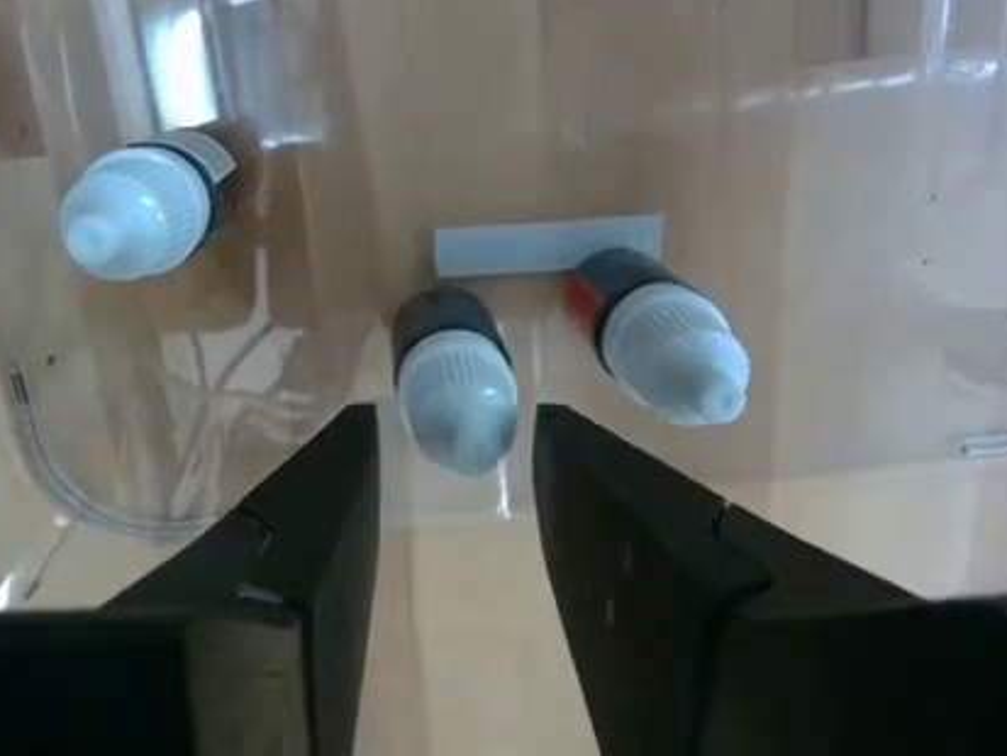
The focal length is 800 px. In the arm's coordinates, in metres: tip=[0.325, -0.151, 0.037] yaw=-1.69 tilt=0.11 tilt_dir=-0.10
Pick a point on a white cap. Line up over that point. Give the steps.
White cap: pixel (679, 364)
Where the gripper would land: (472, 449)
Error right in the picture: about 0.028 m
Error up in the picture: about 0.011 m
Picture right, in the arm's axes = (cos(yaw), sin(yaw)) = (cos(-1.69), sin(-1.69)) = (-0.119, -0.993)
Picture up, in the arm's axes = (-sin(yaw), cos(yaw)) = (0.993, -0.119)
Move = error right * picture right + error up * picture up = 0.028 * (-0.119, -0.993) + 0.011 * (0.993, -0.119) = (0.008, -0.029) m
Target = tip + move = (0.325, -0.151) + (0.008, -0.029) = (0.333, -0.180) m
Length of the move = sqrt(0.008^2 + (-0.029)^2) = 0.030 m
Already lined up (within 0.02 m)? 0.030 >= 0.02, so no
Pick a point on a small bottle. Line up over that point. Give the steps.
Small bottle: pixel (147, 203)
Where the gripper would land: (472, 449)
Error right in the picture: about -0.042 m
Error up in the picture: about 0.033 m
Picture right, in the arm's axes = (cos(yaw), sin(yaw)) = (cos(-1.69), sin(-1.69)) = (-0.119, -0.993)
Picture up, in the arm's axes = (-sin(yaw), cos(yaw)) = (0.993, -0.119)
Move = error right * picture right + error up * picture up = -0.042 * (-0.119, -0.993) + 0.033 * (0.993, -0.119) = (0.038, 0.038) m
Target = tip + move = (0.325, -0.151) + (0.038, 0.038) = (0.363, -0.113) m
Length of the move = sqrt(0.038^2 + 0.038^2) = 0.054 m
Already lined up (within 0.02 m)? 0.054 >= 0.02, so no
